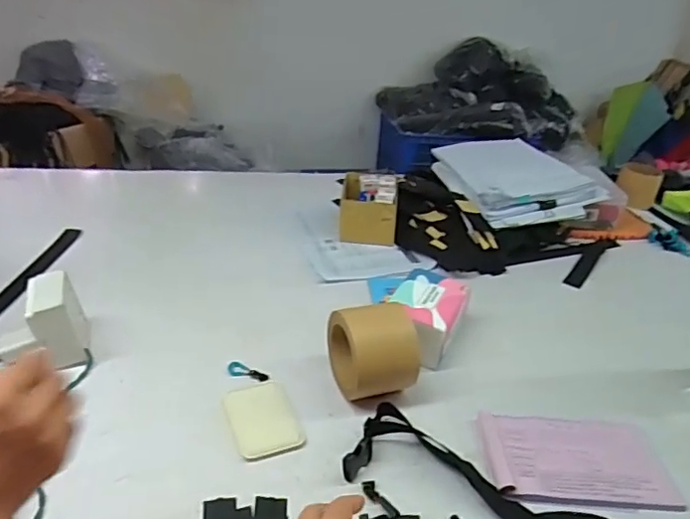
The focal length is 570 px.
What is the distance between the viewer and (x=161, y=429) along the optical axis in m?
0.616

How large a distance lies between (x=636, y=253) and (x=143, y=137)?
165.9 centimetres

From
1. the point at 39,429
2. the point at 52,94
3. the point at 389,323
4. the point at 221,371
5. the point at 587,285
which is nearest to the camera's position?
the point at 39,429

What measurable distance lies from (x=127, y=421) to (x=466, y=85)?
1.861m

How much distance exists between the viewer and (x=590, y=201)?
39.70 inches

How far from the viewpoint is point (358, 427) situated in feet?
2.040

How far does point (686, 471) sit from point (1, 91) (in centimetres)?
218.1

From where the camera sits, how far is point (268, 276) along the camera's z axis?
888mm

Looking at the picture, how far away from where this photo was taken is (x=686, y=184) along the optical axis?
1221 mm

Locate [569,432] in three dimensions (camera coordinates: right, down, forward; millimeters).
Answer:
(249, 191, 625)

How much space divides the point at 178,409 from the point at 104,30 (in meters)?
1.756

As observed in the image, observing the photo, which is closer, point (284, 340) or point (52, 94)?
point (284, 340)

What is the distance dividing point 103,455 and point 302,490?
20.7 centimetres

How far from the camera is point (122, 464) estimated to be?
1.871 feet

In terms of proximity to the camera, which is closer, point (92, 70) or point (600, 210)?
point (600, 210)

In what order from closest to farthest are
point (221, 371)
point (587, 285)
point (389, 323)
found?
1. point (389, 323)
2. point (221, 371)
3. point (587, 285)

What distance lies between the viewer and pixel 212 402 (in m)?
0.652

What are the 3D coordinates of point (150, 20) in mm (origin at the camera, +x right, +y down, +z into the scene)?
(-678, -831, 1979)

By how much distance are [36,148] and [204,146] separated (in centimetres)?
52.4

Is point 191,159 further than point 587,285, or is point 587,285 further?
point 191,159

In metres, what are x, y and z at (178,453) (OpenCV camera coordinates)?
(-0.174, 0.202, 0.586)

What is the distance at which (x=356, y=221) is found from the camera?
3.121 ft

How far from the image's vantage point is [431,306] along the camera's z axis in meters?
0.717
